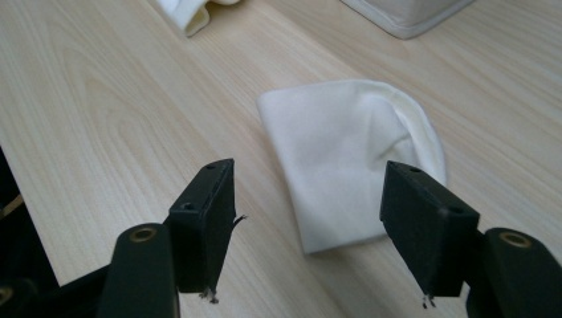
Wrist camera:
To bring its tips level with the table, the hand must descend 45 mm.
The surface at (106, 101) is 0 mm above the table.
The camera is 151 mm above the table.
